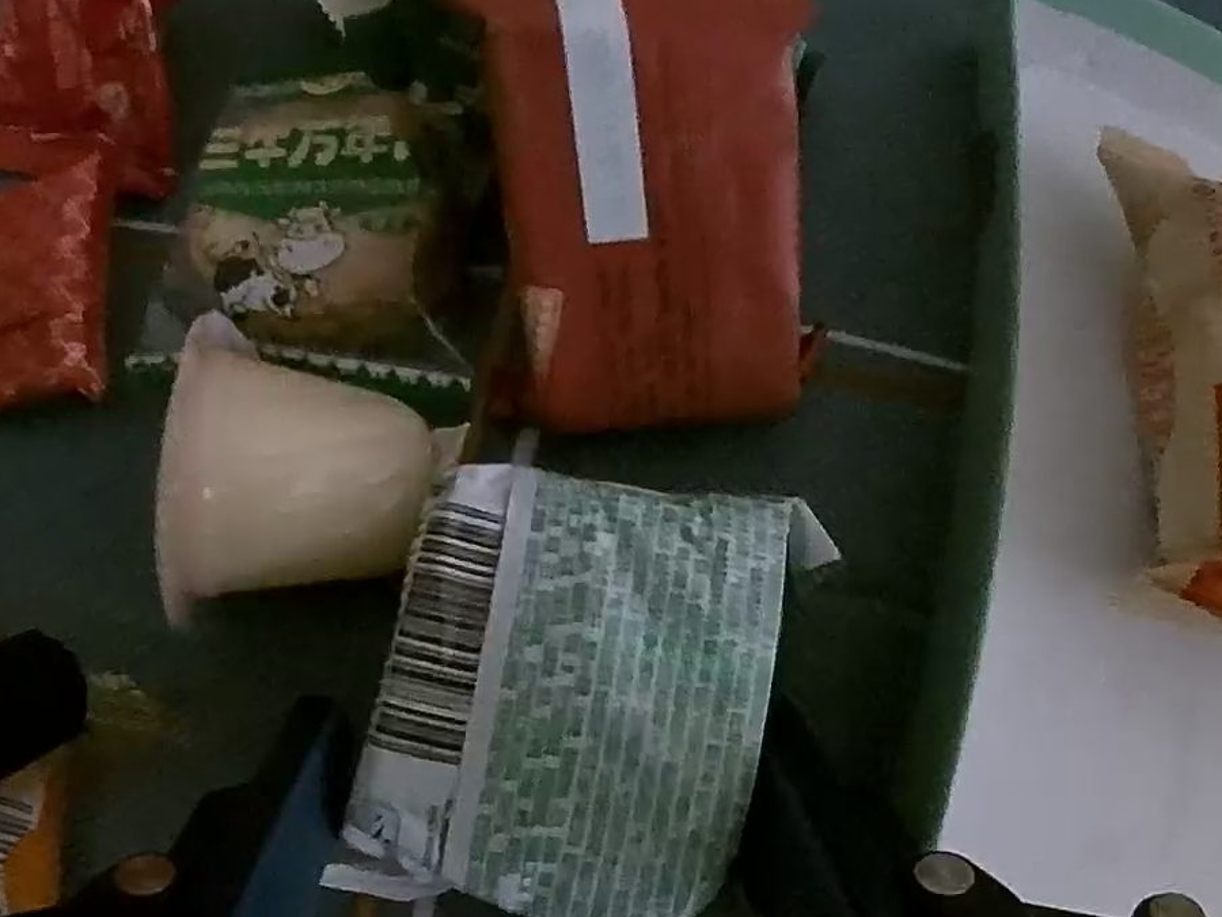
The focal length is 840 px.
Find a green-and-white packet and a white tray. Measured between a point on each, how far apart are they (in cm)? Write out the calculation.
Green-and-white packet: pixel (603, 651), depth ~ 10.1 cm
White tray: pixel (1065, 692), depth ~ 11.4 cm
Offset across the image ~ 8.0 cm
Depth offset = 11.4 - 10.1 = 1.3 cm
Straight-line distance = sqrt(offset across the image**2 + depth offset**2) = sqrt(8.0**2 + 1.3**2) = 8.1 cm
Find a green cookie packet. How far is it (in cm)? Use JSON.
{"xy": [318, 216], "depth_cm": 13.1}
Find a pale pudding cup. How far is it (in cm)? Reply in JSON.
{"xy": [291, 488], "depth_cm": 10.8}
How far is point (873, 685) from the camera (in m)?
0.12
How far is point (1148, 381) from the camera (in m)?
0.12
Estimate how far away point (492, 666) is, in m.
0.10
